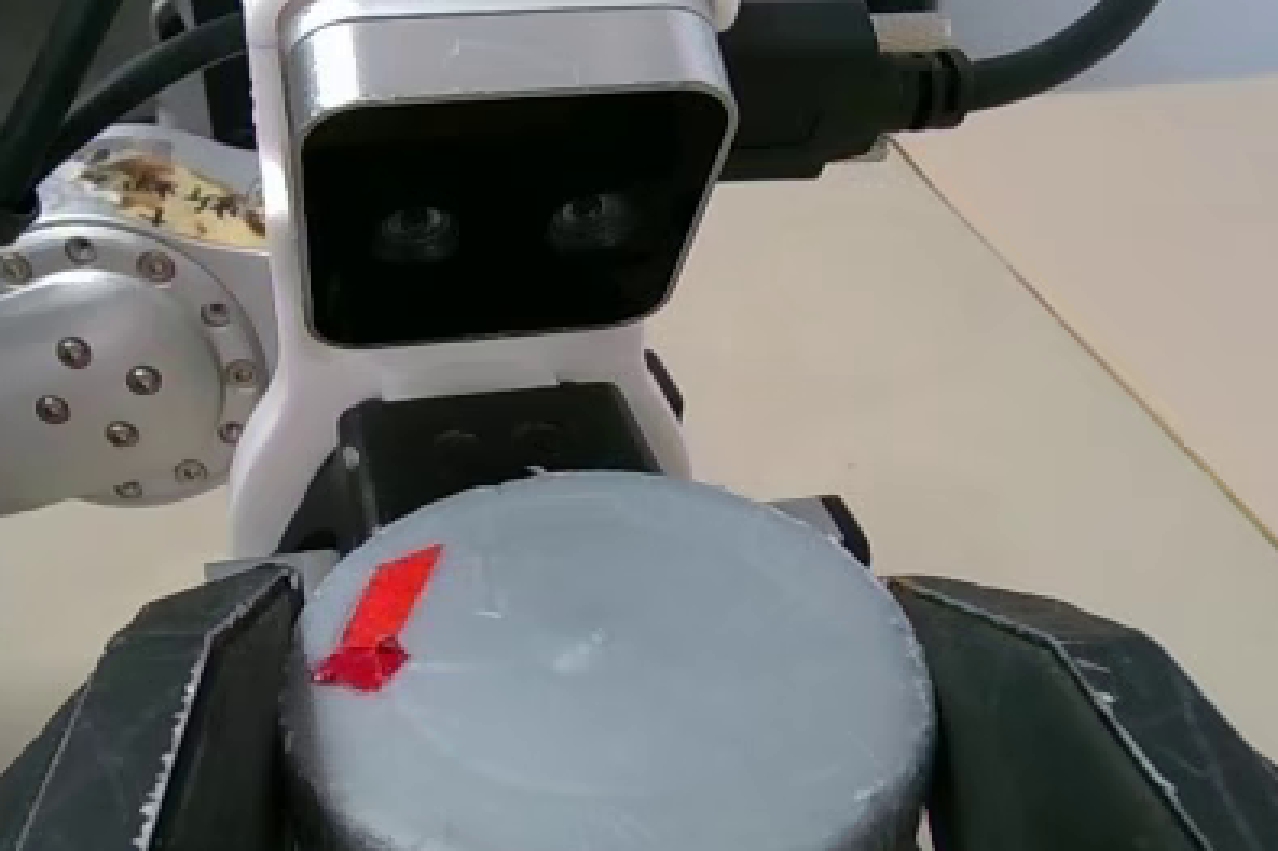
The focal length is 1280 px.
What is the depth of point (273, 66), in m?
0.121
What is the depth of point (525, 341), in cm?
15.1
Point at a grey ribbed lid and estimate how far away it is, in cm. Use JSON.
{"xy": [629, 787], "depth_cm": 8.5}
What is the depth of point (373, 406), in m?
0.153
